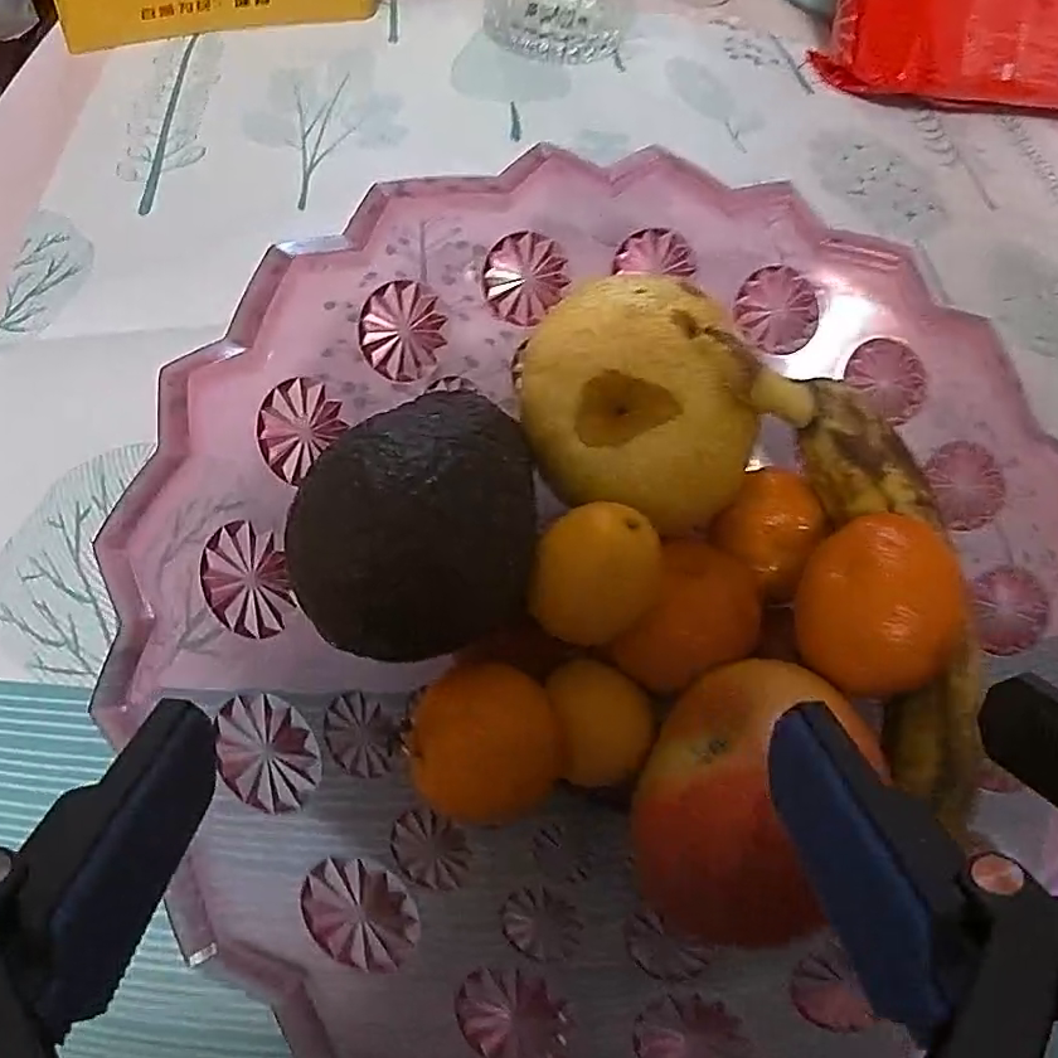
If you cut out the red apple and the dark avocado and pasted them in a row keeping their left-to-right order, which would be leftmost, the dark avocado or the red apple?
The dark avocado
Imagine a barrier running down the right edge of the frame. Which would be nearer to it sideways, the yellow pear or the big orange at <878, 602>?
The big orange
Suppose a fan blew on the pink scalloped plate at <222, 369> from the side that faces away from the centre of the picture. Which way would it get pushed, right or left?
Right
